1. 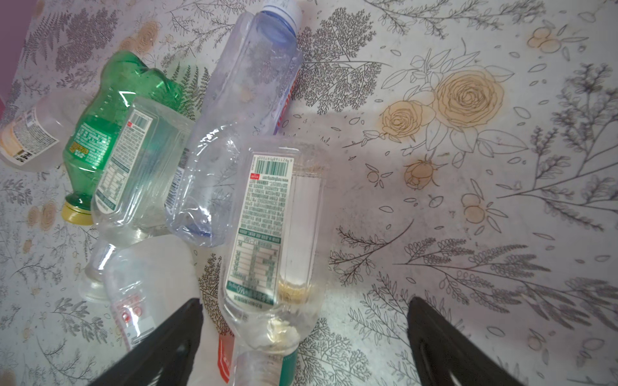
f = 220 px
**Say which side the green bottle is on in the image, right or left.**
Left.

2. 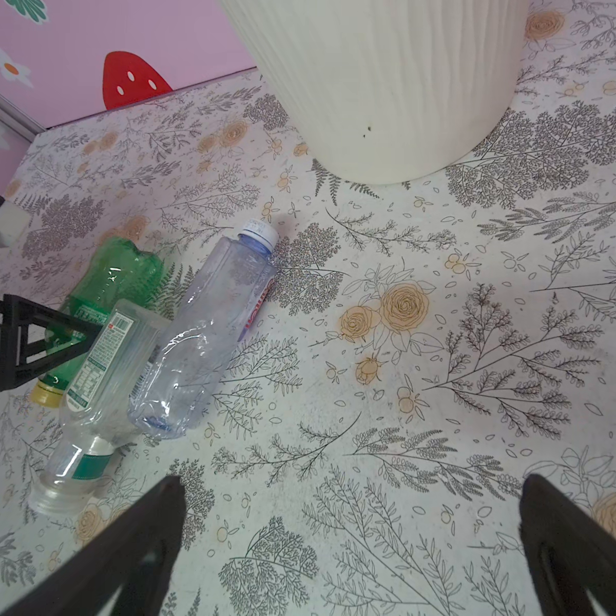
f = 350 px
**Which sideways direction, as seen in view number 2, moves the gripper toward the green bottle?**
Left.

